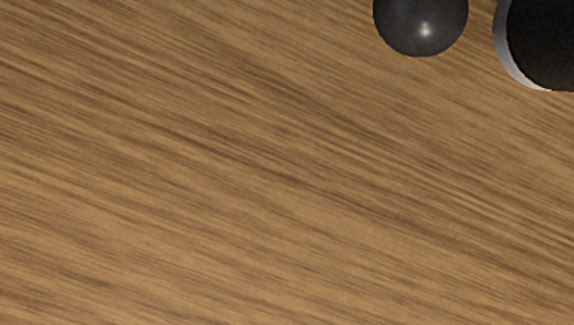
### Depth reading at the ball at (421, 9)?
34.3 cm.

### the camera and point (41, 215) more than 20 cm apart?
Yes.

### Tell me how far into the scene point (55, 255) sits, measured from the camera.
36.7 cm.

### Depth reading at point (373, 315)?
39.4 cm.

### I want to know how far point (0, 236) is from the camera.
36.3 cm.

